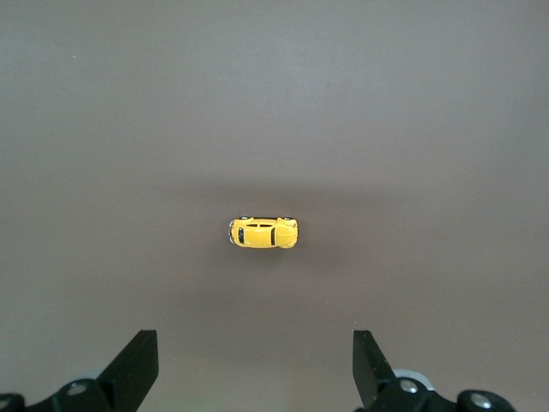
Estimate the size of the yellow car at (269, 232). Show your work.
Actual size ≈ 10.8 cm
Endpoints: (229, 232), (297, 232)
Size in the image = 297 − 229 = 68 px
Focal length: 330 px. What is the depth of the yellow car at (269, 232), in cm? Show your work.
Depth = focal length × actual size / size in the image = 330 × 10.8 / 68 = 52.4 cm
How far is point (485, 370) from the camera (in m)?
0.59
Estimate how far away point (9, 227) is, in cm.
57.1
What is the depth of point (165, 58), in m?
0.49
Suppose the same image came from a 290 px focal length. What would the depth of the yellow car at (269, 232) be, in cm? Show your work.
Depth = focal length × actual size / size in the image = 290 × 10.8 / 68 = 46.1 cm
